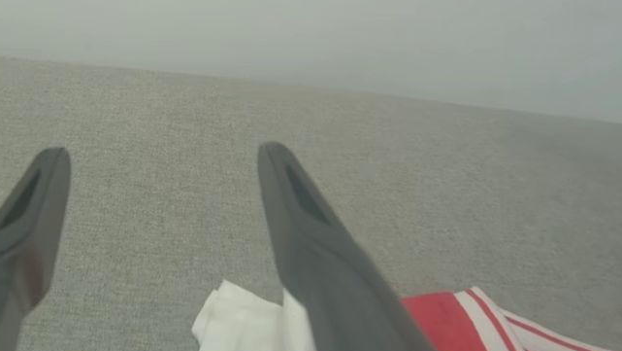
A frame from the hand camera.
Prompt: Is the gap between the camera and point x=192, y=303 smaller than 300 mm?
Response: yes

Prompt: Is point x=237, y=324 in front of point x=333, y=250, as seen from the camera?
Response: no

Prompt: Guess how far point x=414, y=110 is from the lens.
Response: 463 mm

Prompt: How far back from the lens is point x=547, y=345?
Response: 280 mm

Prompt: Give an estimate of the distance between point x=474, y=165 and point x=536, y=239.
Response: 76 mm

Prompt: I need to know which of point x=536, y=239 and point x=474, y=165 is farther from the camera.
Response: point x=474, y=165

